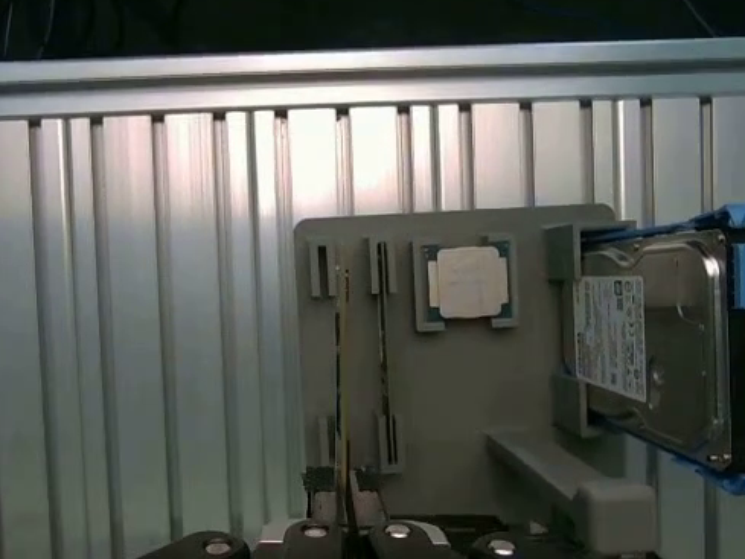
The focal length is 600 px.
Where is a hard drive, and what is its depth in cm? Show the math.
Position in the image: (672, 361)
Opposite edges: (668, 234), (676, 453)
Size in pixels = sqrt((676 - 668)^2 + (453 - 234)^2) = 219 px
Physical size ≈ 10.0 cm
Distance from the camera = focal length * physical size / size in pixels = 600 * 10.0 / 219 = 27.4 cm
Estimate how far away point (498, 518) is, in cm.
35.8
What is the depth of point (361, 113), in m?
0.39
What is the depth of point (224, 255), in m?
0.39
